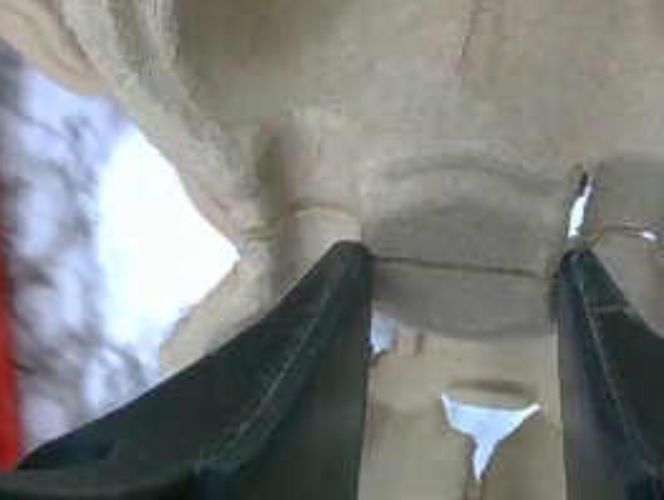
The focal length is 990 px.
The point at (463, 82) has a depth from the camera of 0.141 m.
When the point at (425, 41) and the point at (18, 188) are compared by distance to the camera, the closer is the point at (425, 41).
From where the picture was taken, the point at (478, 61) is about 0.142 m away.
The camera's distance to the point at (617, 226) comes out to 0.138 m.
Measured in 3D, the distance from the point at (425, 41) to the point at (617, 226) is 0.039 m.
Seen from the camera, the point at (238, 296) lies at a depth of 0.161 m.
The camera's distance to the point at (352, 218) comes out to 0.152 m.
